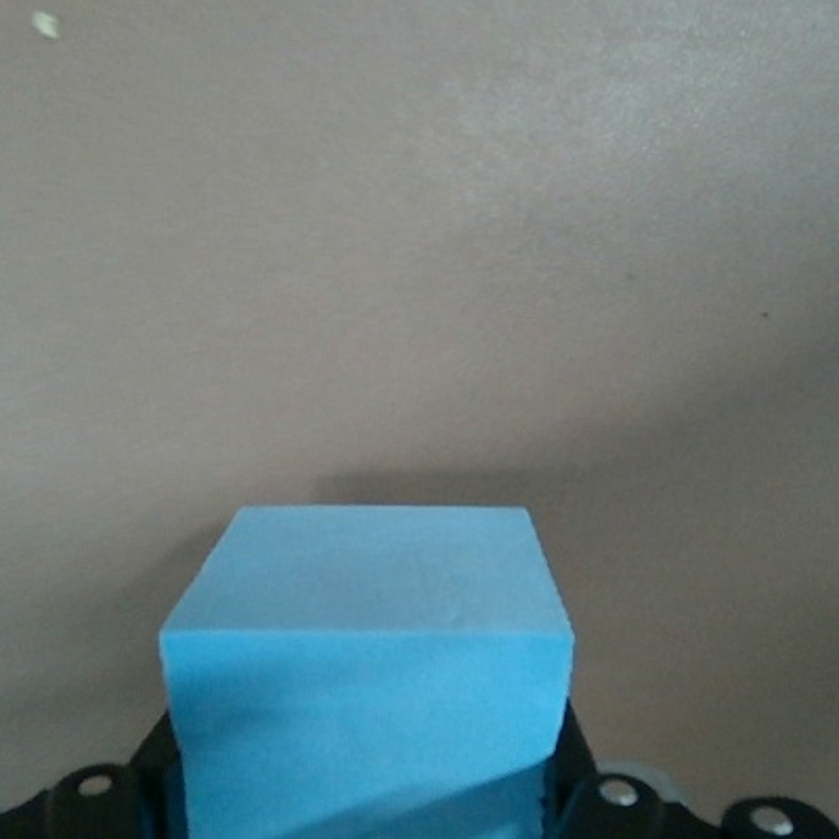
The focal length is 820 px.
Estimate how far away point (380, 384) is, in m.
0.208
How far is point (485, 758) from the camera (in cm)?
11.4
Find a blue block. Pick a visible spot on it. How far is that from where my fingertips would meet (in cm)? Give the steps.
Where the fingertips would meet: pixel (377, 744), depth ≈ 16.4 cm
Blue block: pixel (368, 659), depth ≈ 10.8 cm
Forward = object depth - fingertip depth = 10.8 - 16.4 = -5.6 cm
Right of the fingertips ≈ 0.2 cm
Down from the fingertips ≈ -3.3 cm
Total distance = √(forward² + right² + down²) = √((-5.6)² + 0.2² + (-3.3)²) = 6.5 cm
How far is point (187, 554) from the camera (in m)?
0.205
